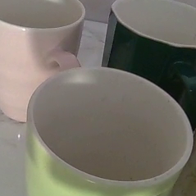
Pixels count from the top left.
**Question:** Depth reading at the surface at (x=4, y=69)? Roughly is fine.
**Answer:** Its depth is about 24 cm.

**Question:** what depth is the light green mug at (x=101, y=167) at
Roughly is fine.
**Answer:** That's 23 cm.

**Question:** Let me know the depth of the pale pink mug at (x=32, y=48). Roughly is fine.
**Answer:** It's 22 cm away.

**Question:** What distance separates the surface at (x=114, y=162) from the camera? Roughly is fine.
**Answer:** The camera is 22 cm from the surface at (x=114, y=162).

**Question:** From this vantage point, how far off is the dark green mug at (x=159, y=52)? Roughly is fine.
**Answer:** 22 cm, roughly.

